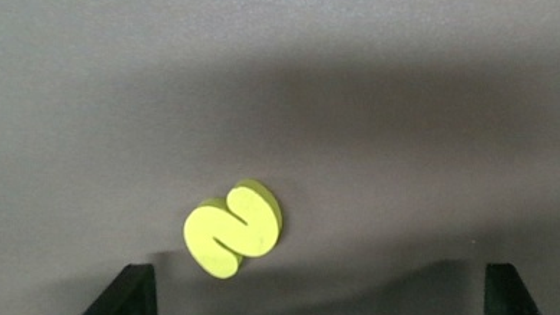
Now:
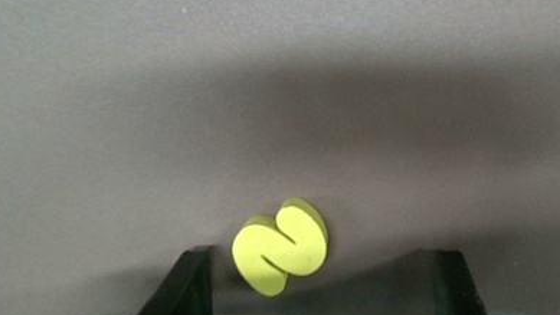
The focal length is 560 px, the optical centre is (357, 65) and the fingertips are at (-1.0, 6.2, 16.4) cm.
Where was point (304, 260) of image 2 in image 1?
[257, 241]
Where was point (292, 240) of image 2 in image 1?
[244, 222]
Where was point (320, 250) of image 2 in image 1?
[272, 231]
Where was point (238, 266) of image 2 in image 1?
[189, 249]
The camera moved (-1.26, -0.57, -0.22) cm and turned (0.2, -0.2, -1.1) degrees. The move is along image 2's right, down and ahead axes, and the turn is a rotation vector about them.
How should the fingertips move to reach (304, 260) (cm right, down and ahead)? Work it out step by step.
In image 1: (257, 241)
Lens distortion: small
With the camera's turn undone = (257, 241) rotated by (-0.2, 0.2, 1.1) degrees = (256, 241)
Parallax in x = 256 - 304 = -48 px
Pixels from centre = 256 - 357 = -101 px
Depth = (focal length * move right - pixels from centre * move ahead) / parallax = (560 * (-1.26) - (-101) * (-0.22)) / (-48) = (-705.6 - 22.22) / (-48) = -727.82 / (-48) = 15.2 cm
Right of the camera = (x - centre x) * depth / focal length = (304 - 357) * 15.2 / 560 = -1.4 cm
Down from the camera = (y - centre y) * depth / focal length = (260 - 65) * 15.2 / 560 = 5.3 cm
From the fingertips = (right, down, depth) - fingertips = (-1.4, 5.3, 15.2) - (-1.0, 6.2, 16.4) = (-0.4, -0.9, -1.2) cm
Between the fingers? maybe
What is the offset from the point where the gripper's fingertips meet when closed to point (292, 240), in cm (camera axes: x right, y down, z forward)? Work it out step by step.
In image 1: (244, 222)
Lens distortion: small
With the camera's turn undone = (244, 222) rotated by (-0.2, 0.2, 1.1) degrees = (243, 222)
Parallax in x = 243 - 292 = -49 px
Pixels from centre = 243 - 357 = -114 px
Depth = (focal length * move right - pixels from centre * move ahead) / parallax = (560 * (-1.26) - (-114) * (-0.22)) / (-49) = (-705.6 - 25.08) / (-49) = -730.68 / (-49) = 14.9 cm
Right of the camera = (x - centre x) * depth / focal length = (292 - 357) * 14.9 / 560 = -1.7 cm
Down from the camera = (y - centre y) * depth / focal length = (240 - 65) * 14.9 / 560 = 4.7 cm
From the fingertips = (right, down, depth) - fingertips = (-1.7, 4.7, 14.9) - (-1.0, 6.2, 16.4) = (-0.7, -1.5, -1.5) cm
Between the fingers? maybe
